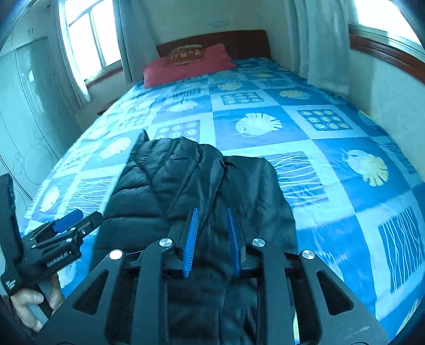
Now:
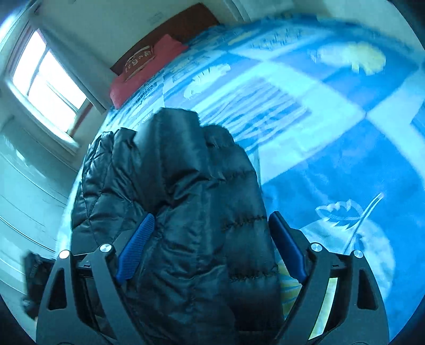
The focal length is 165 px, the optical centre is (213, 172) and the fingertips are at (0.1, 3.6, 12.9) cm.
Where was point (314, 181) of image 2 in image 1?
[317, 238]
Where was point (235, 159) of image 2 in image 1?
[285, 210]
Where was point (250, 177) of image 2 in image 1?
[292, 224]
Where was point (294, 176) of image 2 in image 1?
[309, 232]
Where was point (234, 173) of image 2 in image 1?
[284, 219]
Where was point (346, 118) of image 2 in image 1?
[344, 211]
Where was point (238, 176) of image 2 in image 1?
[286, 220]
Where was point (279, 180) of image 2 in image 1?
[301, 232]
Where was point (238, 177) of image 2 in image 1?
[285, 221]
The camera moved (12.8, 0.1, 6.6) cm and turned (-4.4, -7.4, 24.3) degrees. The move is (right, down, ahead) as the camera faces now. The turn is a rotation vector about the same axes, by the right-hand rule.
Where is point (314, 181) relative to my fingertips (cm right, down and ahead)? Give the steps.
Match in image 1: (317, 238)
Lens distortion: too large to triangulate
Depth ≈ 11.4 cm
Right of the camera ≈ 8.1 cm
Down from the camera ≈ 0.7 cm
Offset = (right, down, depth) - fingertips = (8.1, 0.7, 11.4) - (0.1, 3.6, 12.9) = (8.0, -2.9, -1.5) cm
Between the fingers? no
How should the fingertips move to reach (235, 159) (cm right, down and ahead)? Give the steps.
Match in image 1: (285, 210)
Lens distortion: too large to triangulate
Depth ≈ 13.1 cm
Right of the camera = (x - centre x) · depth / focal length = (235 - 213) · 13.1 / 165 = 1.7 cm
Down from the camera = (y - centre y) · depth / focal length = (159 - 172) · 13.1 / 165 = -1.0 cm
Offset = (right, down, depth) - fingertips = (1.7, -1.0, 13.1) - (0.1, 3.6, 12.9) = (1.6, -4.6, 0.2) cm
Between the fingers? no
